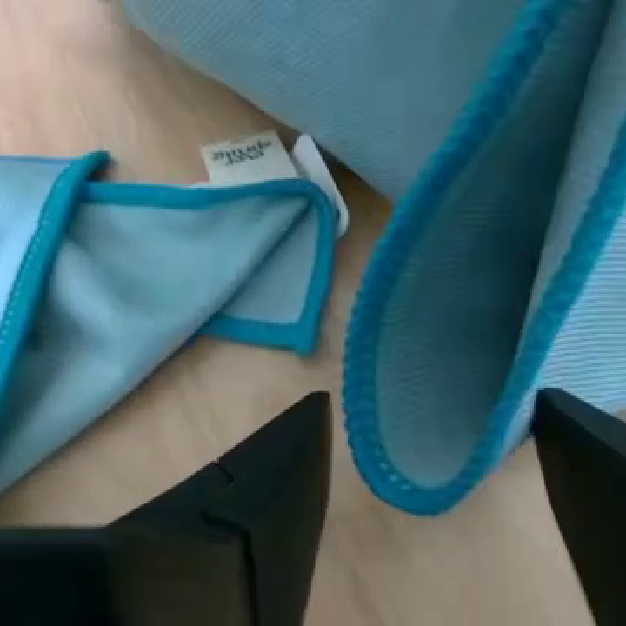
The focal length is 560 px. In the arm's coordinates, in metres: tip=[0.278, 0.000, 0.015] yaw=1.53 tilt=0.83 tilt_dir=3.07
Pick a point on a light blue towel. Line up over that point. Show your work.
Light blue towel: at (21, 279)
Spot straight below the gripper: (417, 450)
Error right in the picture ≈ -0.094 m
Error up in the picture ≈ 0.034 m
Picture right, in the arm's axes = (cos(yaw), sin(yaw)) = (cos(1.53), sin(1.53)) = (0.041, 0.999)
Picture up, in the arm's axes = (-sin(yaw), cos(yaw)) = (-0.999, 0.041)
Move = error right × picture right + error up × picture up = -0.094 × (0.041, 0.999) + 0.034 × (-0.999, 0.041) = (-0.038, -0.093) m
Target = tip + move = (0.278, 0.000) + (-0.038, -0.093) = (0.240, -0.093) m
Distance to move = √((-0.038)² + (-0.093)²) = 0.100 m
Lined up already (within 0.02 m)? 0.100 ≥ 0.02, so no
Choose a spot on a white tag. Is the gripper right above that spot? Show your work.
White tag: at (249, 159)
Spot straight below the gripper: (417, 450)
Error right in the picture ≈ -0.050 m
Error up in the picture ≈ 0.087 m
Picture right, in the arm's axes = (cos(yaw), sin(yaw)) = (cos(1.53), sin(1.53)) = (0.041, 0.999)
Picture up, in the arm's axes = (-sin(yaw), cos(yaw)) = (-0.999, 0.041)
Move = error right × picture right + error up × picture up = -0.050 × (0.041, 0.999) + 0.087 × (-0.999, 0.041) = (-0.089, -0.046) m
Target = tip + move = (0.278, 0.000) + (-0.089, -0.046) = (0.189, -0.046) m
Distance to move = √((-0.089)² + (-0.046)²) = 0.100 m
Lined up (within 0.02 m)? 0.100 ≥ 0.02, so no
